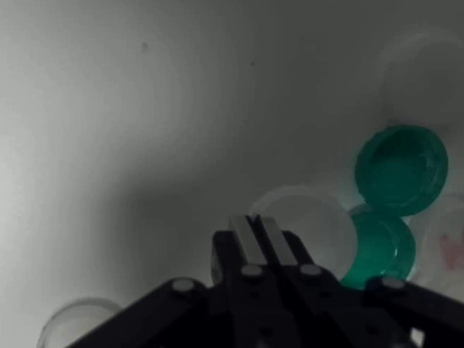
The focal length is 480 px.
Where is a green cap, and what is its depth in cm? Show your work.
Location: (403, 158)
Edges: (358, 157), (444, 181)
Apparent span = √((444 - 358)² + (181 - 157)²) = 89 px
Actual span ≈ 4.2 cm
Depth = focal length · actual span / apparent span = 480 · 4.2 / 89 = 22.7 cm
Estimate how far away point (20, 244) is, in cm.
19.8
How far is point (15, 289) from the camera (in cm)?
20.2
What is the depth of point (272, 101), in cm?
20.5
